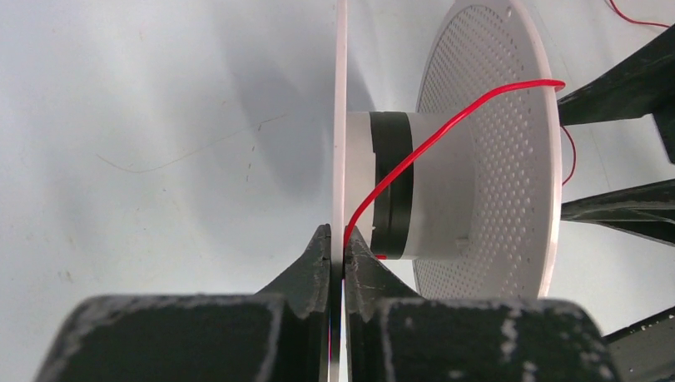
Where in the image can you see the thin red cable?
(431, 139)

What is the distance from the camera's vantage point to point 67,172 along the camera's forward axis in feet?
1.014

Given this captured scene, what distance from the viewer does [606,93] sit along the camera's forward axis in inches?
8.33

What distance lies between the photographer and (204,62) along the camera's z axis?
318mm

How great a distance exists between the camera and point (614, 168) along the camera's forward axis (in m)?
0.354

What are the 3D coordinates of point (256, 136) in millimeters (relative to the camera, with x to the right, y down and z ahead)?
(-72, -49, 323)

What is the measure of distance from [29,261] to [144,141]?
14.0cm

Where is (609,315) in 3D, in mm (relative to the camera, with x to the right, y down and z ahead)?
(276, 126, 355)

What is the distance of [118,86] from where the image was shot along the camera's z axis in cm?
31.2

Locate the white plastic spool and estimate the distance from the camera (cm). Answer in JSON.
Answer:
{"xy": [488, 155], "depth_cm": 15.4}

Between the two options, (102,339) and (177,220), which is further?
(177,220)

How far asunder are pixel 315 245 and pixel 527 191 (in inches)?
3.03

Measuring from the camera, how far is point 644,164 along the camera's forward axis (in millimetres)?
357

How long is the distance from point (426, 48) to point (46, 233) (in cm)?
37.6

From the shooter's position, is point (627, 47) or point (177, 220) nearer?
point (177, 220)

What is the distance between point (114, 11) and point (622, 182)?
508 mm

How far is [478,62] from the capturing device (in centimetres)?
16.1

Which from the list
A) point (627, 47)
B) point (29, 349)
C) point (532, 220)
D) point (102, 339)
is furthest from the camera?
point (627, 47)

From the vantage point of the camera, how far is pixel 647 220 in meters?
0.199
